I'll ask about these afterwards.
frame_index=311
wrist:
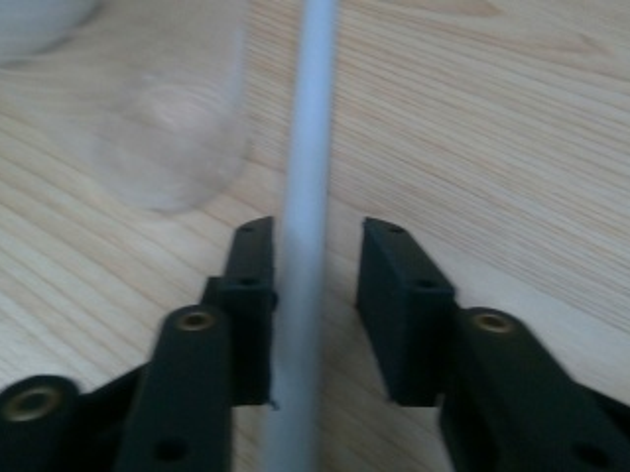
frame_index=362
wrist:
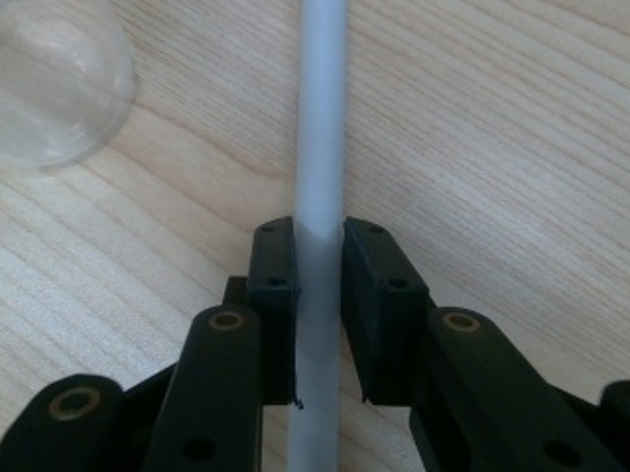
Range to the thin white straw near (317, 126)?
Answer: About 3.6 inches from the camera.
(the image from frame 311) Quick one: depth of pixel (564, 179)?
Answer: Looks like 5.3 inches.
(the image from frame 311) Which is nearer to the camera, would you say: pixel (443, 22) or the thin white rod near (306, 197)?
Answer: I'd say the thin white rod near (306, 197).
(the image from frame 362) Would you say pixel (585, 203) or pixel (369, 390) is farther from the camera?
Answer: Pixel (585, 203), by depth.
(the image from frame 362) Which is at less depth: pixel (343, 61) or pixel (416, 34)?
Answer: Pixel (343, 61).
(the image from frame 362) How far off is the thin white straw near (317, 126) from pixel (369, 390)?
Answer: Best guess: 2.1 inches.
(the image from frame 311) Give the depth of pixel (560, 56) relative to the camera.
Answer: Maybe 6.1 inches.
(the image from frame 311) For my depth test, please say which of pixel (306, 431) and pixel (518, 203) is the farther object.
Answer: pixel (518, 203)
